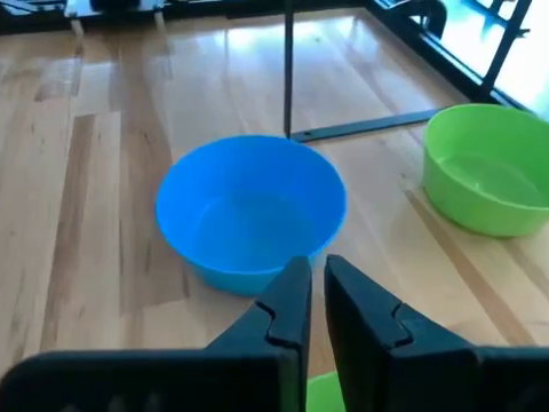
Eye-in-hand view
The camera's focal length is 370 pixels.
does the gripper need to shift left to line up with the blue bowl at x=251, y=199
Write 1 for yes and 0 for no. 1
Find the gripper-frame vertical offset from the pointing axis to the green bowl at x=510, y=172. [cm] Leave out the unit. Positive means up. -2.8
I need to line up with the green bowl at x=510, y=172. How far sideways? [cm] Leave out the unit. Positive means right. 18.5
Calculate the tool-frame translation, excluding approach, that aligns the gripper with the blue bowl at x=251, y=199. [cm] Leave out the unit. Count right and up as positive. -3.7, -4.1
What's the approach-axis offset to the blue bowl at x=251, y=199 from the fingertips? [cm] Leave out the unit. 18.0
